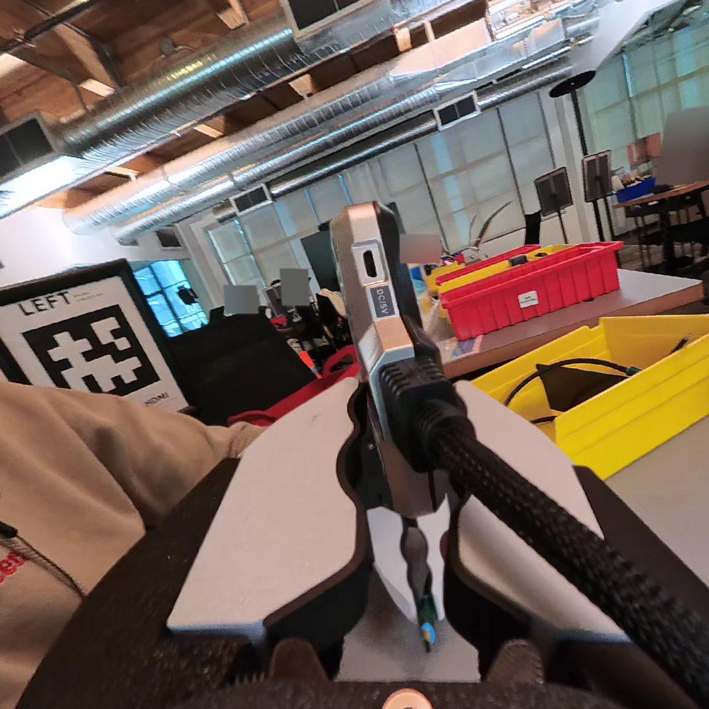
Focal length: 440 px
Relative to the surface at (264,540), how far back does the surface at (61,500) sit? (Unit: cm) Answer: 30.7
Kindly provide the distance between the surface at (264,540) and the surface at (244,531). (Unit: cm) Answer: 0.4
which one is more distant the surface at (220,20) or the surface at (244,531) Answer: surface at (220,20)
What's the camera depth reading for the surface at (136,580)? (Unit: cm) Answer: 6.9
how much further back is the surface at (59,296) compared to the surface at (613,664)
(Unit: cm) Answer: 76.5
